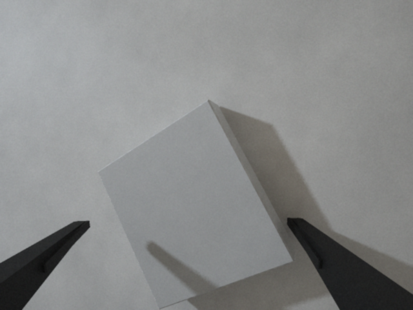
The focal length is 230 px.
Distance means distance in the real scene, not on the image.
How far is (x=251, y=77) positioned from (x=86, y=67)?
12.4 centimetres

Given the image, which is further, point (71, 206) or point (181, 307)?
point (71, 206)

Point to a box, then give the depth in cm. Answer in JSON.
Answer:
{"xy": [195, 208], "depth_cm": 12.6}

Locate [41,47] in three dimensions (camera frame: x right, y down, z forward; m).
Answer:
(-0.133, -0.087, 0.186)

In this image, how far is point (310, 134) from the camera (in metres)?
0.125

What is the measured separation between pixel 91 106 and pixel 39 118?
2.16 inches

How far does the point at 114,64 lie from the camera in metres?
0.164

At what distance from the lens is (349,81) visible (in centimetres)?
11.8

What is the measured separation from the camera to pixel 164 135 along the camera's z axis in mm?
130

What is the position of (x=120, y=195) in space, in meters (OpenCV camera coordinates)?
(-0.053, 0.025, 0.141)

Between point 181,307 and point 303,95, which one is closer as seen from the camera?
point 303,95

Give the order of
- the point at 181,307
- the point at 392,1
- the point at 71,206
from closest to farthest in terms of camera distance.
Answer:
the point at 392,1 < the point at 181,307 < the point at 71,206

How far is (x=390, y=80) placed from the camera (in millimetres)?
113

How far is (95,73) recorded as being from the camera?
16.9 centimetres

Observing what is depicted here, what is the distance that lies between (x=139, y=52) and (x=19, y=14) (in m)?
0.125

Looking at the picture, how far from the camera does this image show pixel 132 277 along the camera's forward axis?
0.165 meters

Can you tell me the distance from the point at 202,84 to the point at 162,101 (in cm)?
2.9

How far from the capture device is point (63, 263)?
0.610 ft
